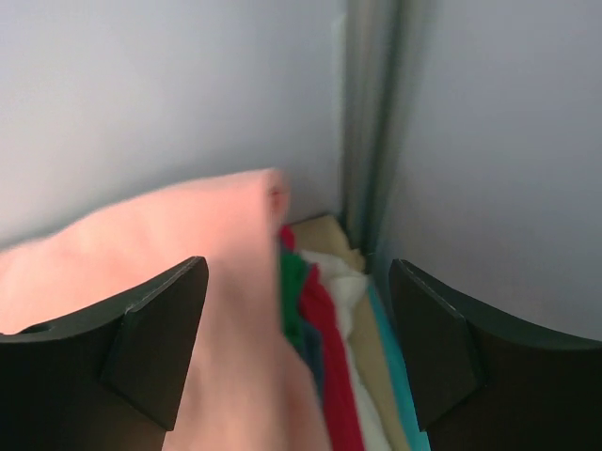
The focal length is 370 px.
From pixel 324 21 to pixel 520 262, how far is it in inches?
5.73

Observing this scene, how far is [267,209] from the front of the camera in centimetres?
16.9

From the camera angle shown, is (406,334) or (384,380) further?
(384,380)

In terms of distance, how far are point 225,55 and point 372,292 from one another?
0.210 meters

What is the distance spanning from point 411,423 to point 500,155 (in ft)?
0.705

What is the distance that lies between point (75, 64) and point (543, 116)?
0.194 meters

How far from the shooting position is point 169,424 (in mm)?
114

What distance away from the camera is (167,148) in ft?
0.737

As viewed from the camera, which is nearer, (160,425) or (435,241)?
(160,425)

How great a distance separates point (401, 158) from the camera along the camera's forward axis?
23.8cm

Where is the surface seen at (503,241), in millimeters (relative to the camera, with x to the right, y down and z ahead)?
(90, 8, 163)

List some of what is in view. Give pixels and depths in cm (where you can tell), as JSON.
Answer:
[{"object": "metal post", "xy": [372, 122], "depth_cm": 21.1}, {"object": "pink shirt", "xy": [169, 235]}]

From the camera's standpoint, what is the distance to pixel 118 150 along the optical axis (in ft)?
0.711

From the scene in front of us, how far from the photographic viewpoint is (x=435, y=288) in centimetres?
11.1

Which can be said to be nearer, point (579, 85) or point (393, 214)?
point (579, 85)

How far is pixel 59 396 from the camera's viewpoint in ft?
0.206

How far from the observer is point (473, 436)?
8.1cm

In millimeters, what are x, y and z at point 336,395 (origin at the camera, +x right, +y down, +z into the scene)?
(20, 103, 222)
